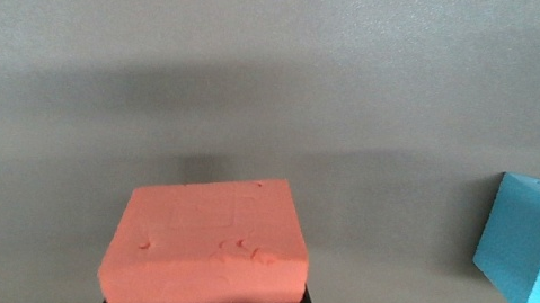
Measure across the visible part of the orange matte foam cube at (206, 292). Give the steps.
Actual size: about 5.8 cm
Edges: (104, 292), (303, 292)
Size in pixels = 303 - 104 = 199 px
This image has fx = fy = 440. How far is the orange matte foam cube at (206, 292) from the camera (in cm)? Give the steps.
Depth = focal length * actual size / size in pixels = 440 * 5.8 / 199 = 12.8 cm
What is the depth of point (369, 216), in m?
0.265
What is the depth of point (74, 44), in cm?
26.7
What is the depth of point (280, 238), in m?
0.135
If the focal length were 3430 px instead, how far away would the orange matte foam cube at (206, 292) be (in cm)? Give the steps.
Depth = focal length * actual size / size in pixels = 3430 * 5.8 / 199 = 100.0 cm
